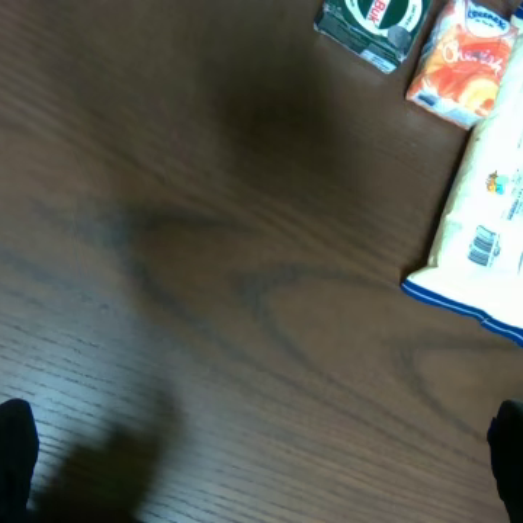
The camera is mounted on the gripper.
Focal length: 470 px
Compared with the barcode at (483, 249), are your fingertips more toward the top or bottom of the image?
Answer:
bottom
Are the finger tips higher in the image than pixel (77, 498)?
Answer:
yes
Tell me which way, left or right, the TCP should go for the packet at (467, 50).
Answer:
right
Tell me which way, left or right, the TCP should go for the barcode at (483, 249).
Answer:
right
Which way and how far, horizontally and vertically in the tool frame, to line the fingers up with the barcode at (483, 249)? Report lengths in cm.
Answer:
14.1 cm right and 5.0 cm down
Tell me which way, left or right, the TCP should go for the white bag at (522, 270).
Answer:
right
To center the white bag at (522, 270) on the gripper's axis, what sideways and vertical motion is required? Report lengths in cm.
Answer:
16.5 cm right and 6.1 cm down
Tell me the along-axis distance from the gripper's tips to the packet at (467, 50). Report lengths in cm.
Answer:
26.0 cm
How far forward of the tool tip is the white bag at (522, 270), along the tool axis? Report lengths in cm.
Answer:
19.1 cm
